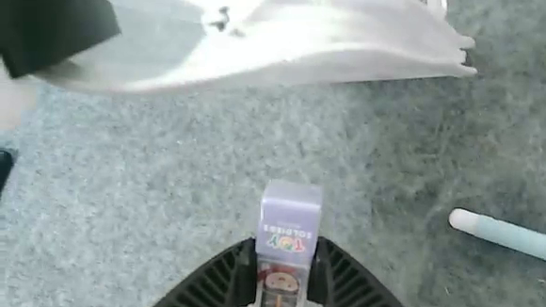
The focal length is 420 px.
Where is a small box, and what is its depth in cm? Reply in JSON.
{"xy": [289, 213], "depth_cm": 12.1}
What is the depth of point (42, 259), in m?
0.391
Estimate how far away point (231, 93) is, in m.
0.348
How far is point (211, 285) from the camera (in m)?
0.108
